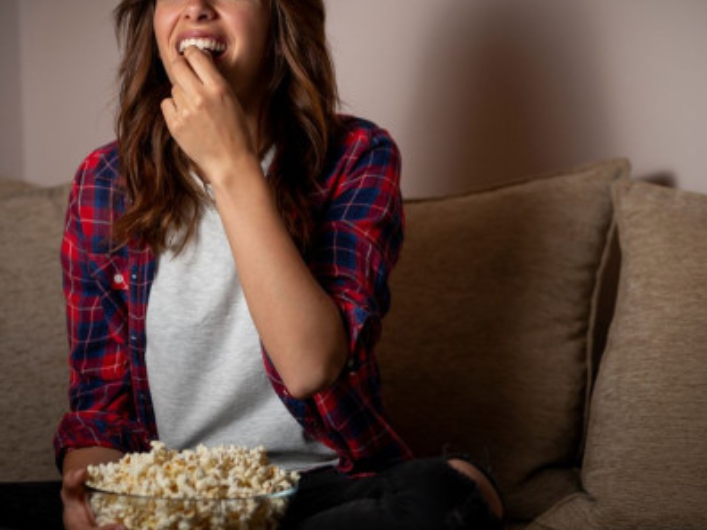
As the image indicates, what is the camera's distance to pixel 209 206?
5.50 ft

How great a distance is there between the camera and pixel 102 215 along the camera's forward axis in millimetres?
1694

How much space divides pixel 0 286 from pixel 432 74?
941 millimetres

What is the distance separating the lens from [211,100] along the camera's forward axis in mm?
1557

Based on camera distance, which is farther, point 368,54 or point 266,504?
point 368,54

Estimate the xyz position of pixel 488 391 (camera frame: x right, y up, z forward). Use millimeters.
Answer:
(213, -200, 1858)

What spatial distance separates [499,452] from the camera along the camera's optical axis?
1.84 meters

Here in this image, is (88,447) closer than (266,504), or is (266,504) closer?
(266,504)

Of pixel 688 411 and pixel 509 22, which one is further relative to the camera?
pixel 509 22

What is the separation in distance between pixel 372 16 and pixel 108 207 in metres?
0.87

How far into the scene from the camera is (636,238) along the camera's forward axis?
69.9 inches

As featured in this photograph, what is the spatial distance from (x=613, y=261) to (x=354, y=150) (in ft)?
2.13

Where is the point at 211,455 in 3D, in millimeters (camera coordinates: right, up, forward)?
(-147, -197, 1234)

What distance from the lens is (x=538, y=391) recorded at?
6.09 feet

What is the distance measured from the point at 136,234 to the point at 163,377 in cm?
20

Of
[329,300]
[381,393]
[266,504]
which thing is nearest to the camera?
[266,504]

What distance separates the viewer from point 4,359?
1795mm

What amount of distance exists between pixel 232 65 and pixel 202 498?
0.70m

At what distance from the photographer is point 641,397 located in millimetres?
1676

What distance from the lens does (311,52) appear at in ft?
5.56

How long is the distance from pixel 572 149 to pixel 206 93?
88cm

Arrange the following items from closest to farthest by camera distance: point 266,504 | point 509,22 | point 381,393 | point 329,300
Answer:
point 266,504 < point 329,300 < point 381,393 < point 509,22

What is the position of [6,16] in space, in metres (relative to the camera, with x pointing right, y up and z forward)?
(-0.80, 0.57, 2.69)
